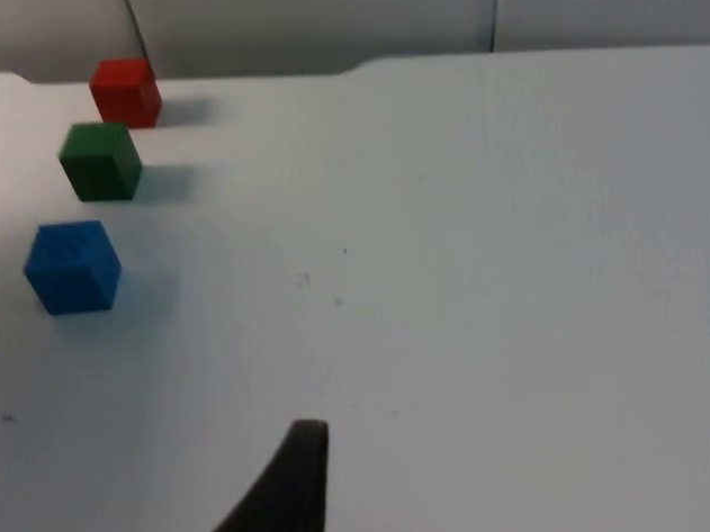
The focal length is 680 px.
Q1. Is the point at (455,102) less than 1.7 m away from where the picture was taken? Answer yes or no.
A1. Yes.

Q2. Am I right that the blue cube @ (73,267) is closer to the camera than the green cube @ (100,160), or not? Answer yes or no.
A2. Yes.

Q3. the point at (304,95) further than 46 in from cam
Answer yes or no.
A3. No.

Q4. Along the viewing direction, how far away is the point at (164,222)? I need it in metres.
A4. 0.615 m.

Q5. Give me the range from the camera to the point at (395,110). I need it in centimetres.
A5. 71.1 cm.

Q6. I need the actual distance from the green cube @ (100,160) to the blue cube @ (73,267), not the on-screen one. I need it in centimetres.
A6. 13.4 cm.

